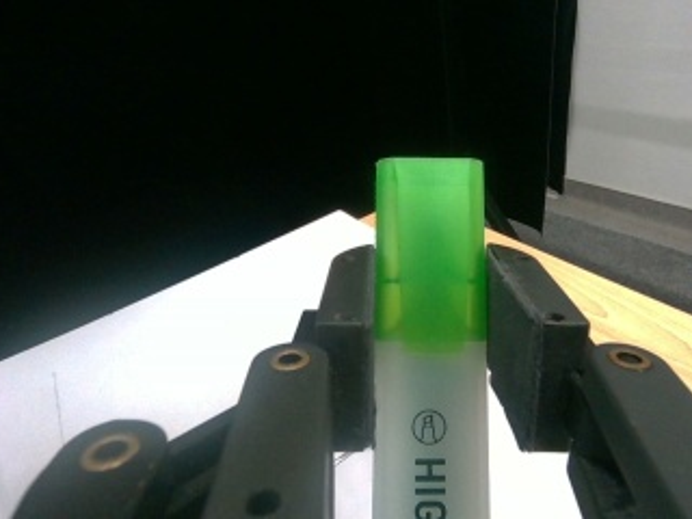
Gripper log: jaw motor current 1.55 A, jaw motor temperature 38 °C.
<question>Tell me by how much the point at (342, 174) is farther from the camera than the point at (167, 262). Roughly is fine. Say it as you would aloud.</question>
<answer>Nineteen centimetres.</answer>
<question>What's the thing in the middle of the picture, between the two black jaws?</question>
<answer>It's a highlighter with a green cap and a whitish body.</answer>
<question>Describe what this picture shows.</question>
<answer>A black gripper holds a green-capped highlighter upright over a white sheet on a light wooden table, with a black backdrop behind and grey floor at the right.</answer>
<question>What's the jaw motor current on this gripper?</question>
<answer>1.55 A</answer>
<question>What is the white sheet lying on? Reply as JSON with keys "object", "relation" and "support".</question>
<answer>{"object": "white sheet", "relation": "on", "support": "wooden table"}</answer>
